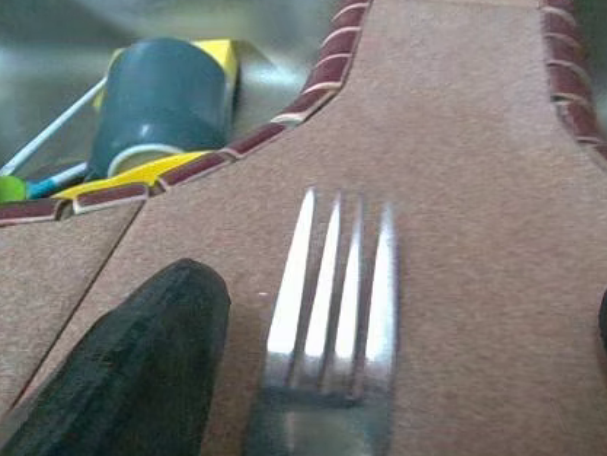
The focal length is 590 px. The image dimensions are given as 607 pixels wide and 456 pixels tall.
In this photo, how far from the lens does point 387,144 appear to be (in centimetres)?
15.2

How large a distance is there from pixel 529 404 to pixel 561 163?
6.9cm

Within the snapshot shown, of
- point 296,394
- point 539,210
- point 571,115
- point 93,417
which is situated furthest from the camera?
point 571,115

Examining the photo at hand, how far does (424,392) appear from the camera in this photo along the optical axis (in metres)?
0.100

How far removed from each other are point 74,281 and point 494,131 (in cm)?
10.8

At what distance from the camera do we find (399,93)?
17.0cm

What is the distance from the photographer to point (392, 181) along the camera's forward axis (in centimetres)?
14.1

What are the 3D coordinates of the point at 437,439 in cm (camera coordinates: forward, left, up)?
(9.3, -2.2, -3.5)

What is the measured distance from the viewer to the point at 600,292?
0.362 feet

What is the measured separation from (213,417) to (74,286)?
0.146ft

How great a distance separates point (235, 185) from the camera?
145 millimetres

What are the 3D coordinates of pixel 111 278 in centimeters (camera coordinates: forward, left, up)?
(12.6, 4.0, -1.1)

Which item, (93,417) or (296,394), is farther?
(296,394)

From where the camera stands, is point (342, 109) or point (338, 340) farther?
point (342, 109)

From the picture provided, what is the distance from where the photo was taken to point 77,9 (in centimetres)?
46.8

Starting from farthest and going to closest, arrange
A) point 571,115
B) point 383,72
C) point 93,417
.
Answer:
1. point 383,72
2. point 571,115
3. point 93,417

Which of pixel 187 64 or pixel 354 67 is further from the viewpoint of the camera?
pixel 187 64

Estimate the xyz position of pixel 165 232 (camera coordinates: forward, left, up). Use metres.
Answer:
(0.135, 0.031, -0.001)

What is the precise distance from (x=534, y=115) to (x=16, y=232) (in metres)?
0.133

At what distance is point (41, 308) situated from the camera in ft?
0.400

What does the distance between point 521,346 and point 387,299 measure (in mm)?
26

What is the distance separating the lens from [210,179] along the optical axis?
14.8 cm
